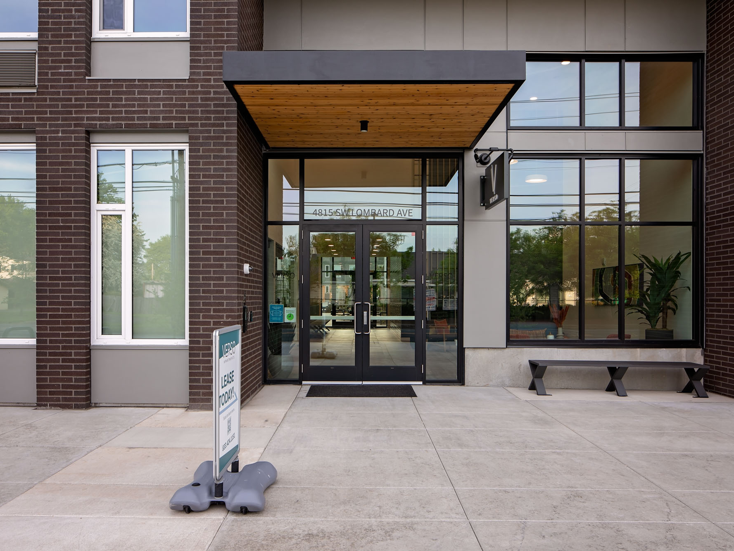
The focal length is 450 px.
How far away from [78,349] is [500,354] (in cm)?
645

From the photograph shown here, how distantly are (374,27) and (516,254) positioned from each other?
15.2 feet

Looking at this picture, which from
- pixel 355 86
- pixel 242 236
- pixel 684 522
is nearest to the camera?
pixel 684 522

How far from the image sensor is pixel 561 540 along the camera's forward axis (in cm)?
299

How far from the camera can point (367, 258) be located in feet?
25.9

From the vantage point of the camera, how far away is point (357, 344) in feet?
25.8

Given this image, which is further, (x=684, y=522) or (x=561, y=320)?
(x=561, y=320)

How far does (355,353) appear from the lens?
25.8 feet

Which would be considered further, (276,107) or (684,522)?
(276,107)

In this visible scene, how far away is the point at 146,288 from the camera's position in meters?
6.50

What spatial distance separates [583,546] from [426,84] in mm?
4875

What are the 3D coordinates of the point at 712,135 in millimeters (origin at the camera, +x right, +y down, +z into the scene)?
(5891, -2377, 7474)

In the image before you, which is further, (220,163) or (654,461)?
(220,163)

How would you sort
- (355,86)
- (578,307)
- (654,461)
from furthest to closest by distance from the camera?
(578,307) → (355,86) → (654,461)

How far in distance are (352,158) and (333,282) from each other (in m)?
2.22

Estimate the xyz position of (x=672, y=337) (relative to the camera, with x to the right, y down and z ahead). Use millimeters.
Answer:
(5370, 1097, 7735)

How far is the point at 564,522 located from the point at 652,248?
20.5 ft

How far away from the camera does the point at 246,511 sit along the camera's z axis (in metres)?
3.40

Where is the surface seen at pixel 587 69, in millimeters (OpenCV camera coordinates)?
(3945, -3682, 7921)

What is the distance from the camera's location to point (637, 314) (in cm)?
778

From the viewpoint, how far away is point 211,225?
626cm

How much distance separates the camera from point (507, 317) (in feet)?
25.6

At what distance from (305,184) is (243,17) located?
2.66m
